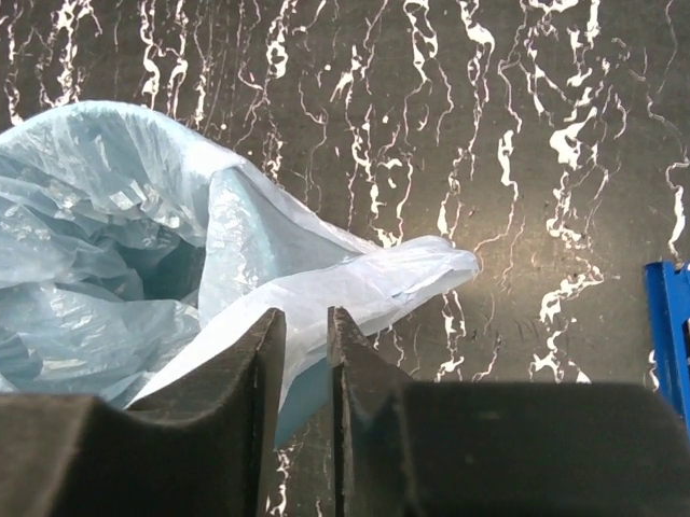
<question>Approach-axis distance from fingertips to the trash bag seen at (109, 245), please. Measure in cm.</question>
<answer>About 14.5 cm</answer>
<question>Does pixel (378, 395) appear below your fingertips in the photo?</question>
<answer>Yes</answer>
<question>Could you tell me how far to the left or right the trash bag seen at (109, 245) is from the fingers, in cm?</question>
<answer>14.7 cm to the left</answer>
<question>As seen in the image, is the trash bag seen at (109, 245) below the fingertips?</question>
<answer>No</answer>
